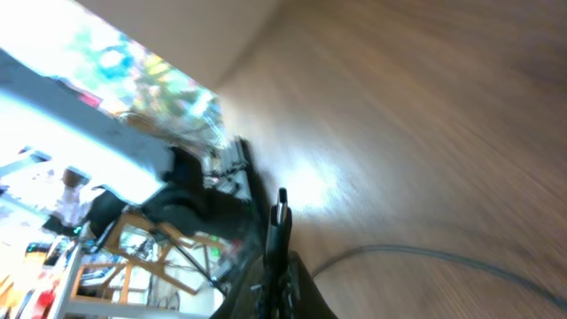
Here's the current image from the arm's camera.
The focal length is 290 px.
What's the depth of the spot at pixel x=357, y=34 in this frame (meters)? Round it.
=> Around 0.44 m
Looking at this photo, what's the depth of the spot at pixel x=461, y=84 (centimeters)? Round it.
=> Around 28 cm
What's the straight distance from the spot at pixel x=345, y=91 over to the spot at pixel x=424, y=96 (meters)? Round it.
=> Around 0.12 m
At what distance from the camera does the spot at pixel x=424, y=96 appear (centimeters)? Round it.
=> Around 31 cm
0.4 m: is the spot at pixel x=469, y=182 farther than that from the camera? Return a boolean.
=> False
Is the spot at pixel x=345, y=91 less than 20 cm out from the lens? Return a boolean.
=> False
